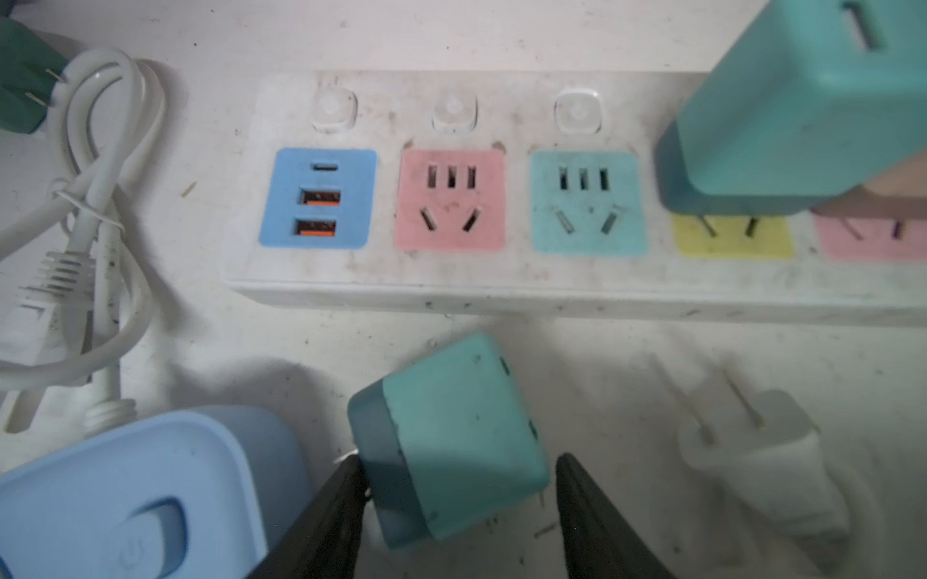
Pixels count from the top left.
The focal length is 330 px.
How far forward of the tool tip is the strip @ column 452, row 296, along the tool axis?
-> 2.4 cm.
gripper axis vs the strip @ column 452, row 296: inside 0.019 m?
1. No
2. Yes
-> 1
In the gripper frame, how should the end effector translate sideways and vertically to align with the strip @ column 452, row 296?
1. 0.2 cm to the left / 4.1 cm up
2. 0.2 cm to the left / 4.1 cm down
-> 1
